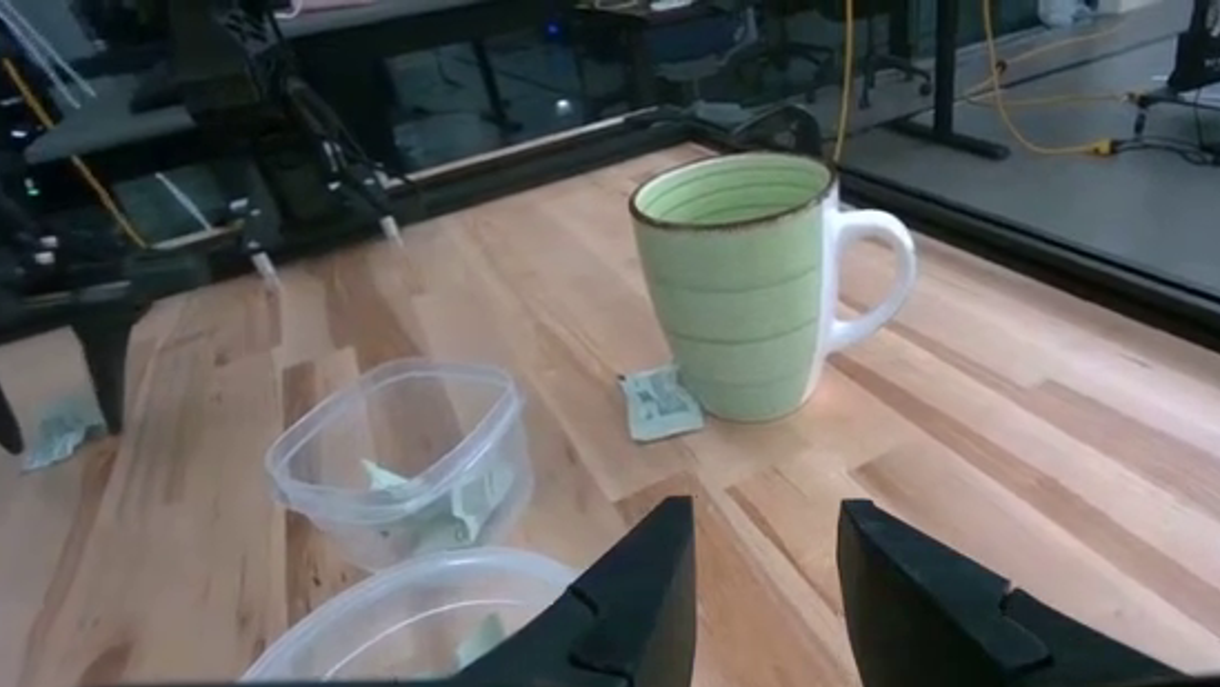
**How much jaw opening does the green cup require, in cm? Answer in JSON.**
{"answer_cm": 11.2}

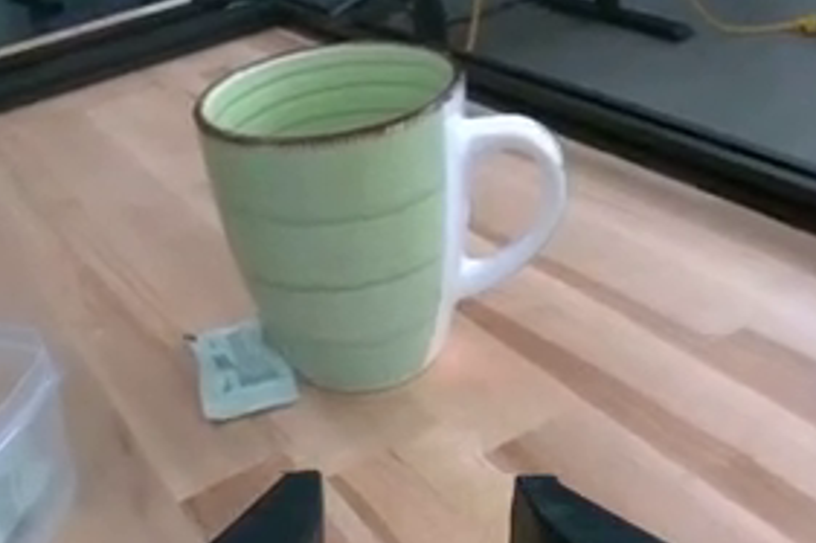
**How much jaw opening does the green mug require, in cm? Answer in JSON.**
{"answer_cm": 11.4}

